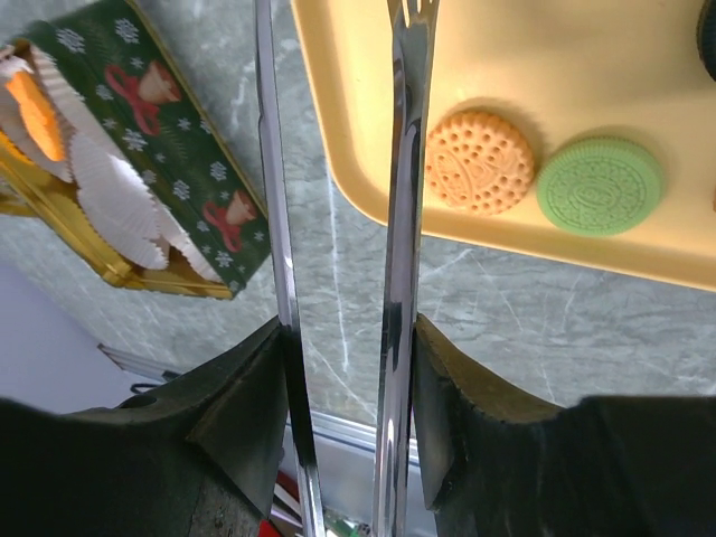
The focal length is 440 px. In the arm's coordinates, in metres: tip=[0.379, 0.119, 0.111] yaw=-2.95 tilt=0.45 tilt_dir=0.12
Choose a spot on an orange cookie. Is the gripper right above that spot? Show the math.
Orange cookie: at (478, 157)
Going straight down, the gripper lands at: (436, 184)
Error right in the image ~ 0.017 m
Error up in the image ~ 0.019 m
Image right, in the arm's axes = (cos(yaw), sin(yaw)) = (cos(-2.95), sin(-2.95)) = (-0.982, -0.190)
Image up, in the arm's axes = (-sin(yaw), cos(yaw)) = (0.190, -0.982)
Move = error right * image right + error up * image up = 0.017 * (-0.982, -0.190) + 0.019 * (0.190, -0.982) = (-0.013, -0.022) m
Goal = tip + move = (0.379, 0.119) + (-0.013, -0.022) = (0.366, 0.097) m
Distance to move = sqrt((-0.013)**2 + (-0.022)**2) = 0.026 m
Lined up (within 0.02 m)? 0.026 >= 0.02, so no
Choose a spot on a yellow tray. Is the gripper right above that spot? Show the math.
Yellow tray: at (573, 69)
Going straight down, the gripper lands at: (436, 184)
Error right in the image ~ 0.040 m
Error up in the image ~ 0.055 m
Image right, in the arm's axes = (cos(yaw), sin(yaw)) = (cos(-2.95), sin(-2.95)) = (-0.982, -0.190)
Image up, in the arm's axes = (-sin(yaw), cos(yaw)) = (0.190, -0.982)
Move = error right * image right + error up * image up = 0.040 * (-0.982, -0.190) + 0.055 * (0.190, -0.982) = (-0.029, -0.062) m
Goal = tip + move = (0.379, 0.119) + (-0.029, -0.062) = (0.350, 0.057) m
Distance to move = sqrt((-0.029)**2 + (-0.062)**2) = 0.068 m
Lined up (within 0.02 m)? 0.068 >= 0.02, so no
